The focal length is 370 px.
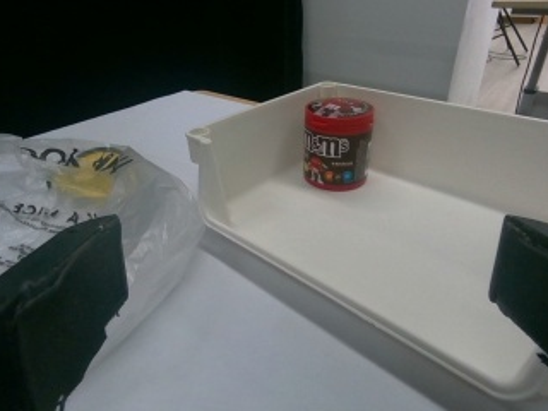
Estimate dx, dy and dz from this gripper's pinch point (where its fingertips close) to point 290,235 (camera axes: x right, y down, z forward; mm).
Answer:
(4, 18, 194)

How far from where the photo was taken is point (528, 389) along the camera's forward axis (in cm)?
16.6

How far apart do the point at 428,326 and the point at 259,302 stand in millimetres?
107

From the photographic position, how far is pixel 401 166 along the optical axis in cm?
37.3

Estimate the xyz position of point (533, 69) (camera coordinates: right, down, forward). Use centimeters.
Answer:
(96.1, -50.4, 136.3)

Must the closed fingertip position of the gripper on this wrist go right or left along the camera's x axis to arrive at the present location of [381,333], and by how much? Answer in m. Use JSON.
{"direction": "right", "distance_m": 0.056}

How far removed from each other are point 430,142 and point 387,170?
0.175 feet

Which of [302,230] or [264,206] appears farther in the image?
[264,206]

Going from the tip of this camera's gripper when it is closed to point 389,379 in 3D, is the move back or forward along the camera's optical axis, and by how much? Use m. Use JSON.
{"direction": "forward", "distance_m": 0.088}

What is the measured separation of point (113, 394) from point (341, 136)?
0.835 ft

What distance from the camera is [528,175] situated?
29.7 cm

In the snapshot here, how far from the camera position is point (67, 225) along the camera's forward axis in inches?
13.15

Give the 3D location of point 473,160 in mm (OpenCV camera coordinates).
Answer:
(174, -40, 323)

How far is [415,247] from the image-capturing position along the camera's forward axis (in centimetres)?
28.7

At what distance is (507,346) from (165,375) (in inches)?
7.65

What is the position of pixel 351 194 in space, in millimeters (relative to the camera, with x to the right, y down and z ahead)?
(75, -11, 356)

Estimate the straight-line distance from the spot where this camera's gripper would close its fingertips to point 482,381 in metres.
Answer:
0.132

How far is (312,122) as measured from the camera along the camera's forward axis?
33.7 cm

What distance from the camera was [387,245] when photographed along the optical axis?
0.953 feet

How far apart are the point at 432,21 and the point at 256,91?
0.749m

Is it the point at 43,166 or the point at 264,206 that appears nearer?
the point at 264,206

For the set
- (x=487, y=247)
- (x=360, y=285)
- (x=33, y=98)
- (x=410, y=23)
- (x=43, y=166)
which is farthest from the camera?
(x=410, y=23)

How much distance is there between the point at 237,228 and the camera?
1.033 ft

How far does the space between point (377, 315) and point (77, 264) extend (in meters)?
0.173

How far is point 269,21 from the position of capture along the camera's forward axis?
139.5 cm

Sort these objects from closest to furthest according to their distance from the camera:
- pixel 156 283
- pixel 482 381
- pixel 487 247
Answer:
pixel 482 381, pixel 156 283, pixel 487 247
